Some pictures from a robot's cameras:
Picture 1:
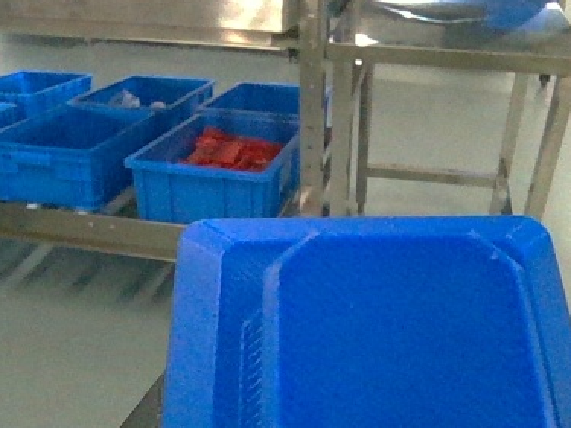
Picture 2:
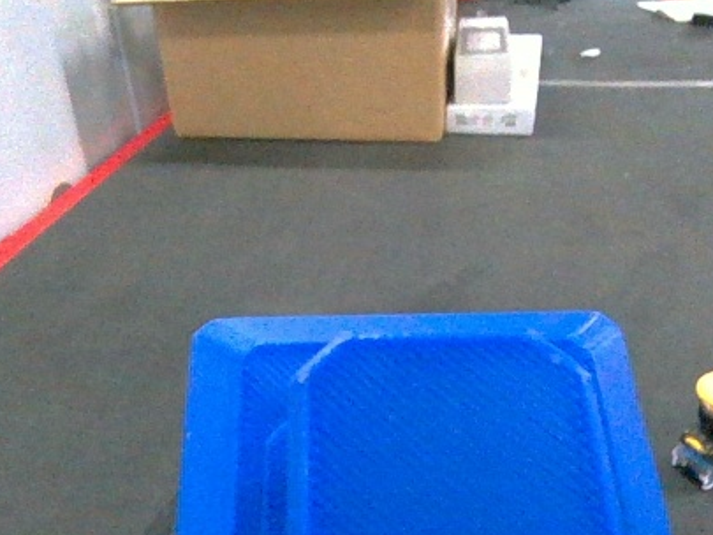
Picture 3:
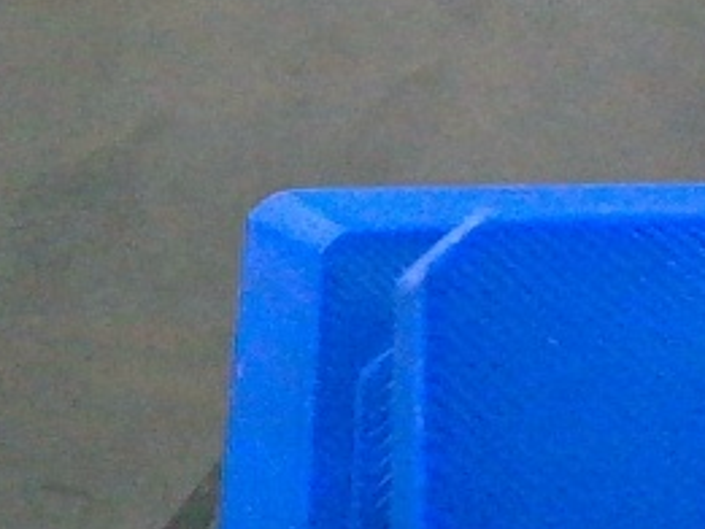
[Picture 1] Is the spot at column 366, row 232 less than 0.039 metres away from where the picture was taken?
No
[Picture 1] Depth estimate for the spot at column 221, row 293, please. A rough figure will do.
The z-distance from the camera to the spot at column 221, row 293 is 0.07 metres.
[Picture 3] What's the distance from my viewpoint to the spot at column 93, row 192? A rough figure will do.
The distance between the lens and the spot at column 93, row 192 is 0.76 metres.
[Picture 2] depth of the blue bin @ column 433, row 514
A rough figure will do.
Along the camera's viewing axis, the blue bin @ column 433, row 514 is 0.06 metres out.
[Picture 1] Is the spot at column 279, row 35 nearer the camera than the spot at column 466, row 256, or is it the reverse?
For the spot at column 279, row 35 versus the spot at column 466, row 256, closer to the camera is the spot at column 466, row 256.
